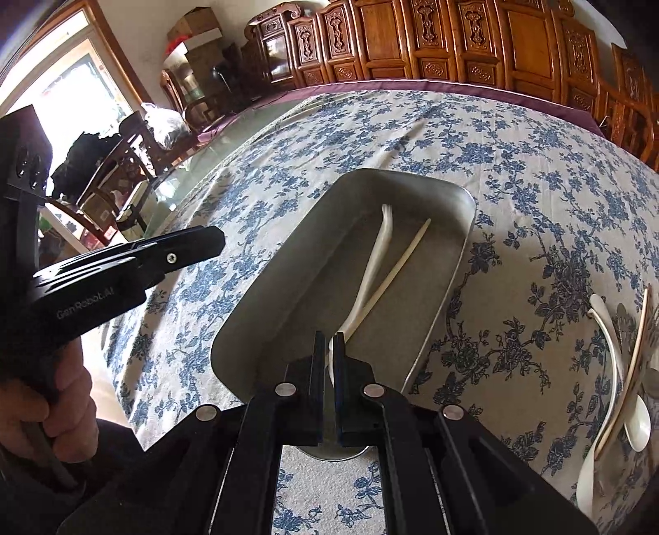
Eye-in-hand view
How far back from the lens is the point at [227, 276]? Looks like 11 inches.
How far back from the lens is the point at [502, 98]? Looks like 23 inches.
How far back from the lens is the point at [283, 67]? Looks like 47 inches.
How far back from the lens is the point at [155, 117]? Looks like 49 inches.
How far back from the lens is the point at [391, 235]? Looks like 9 inches.
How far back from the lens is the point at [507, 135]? Looks like 11 inches.
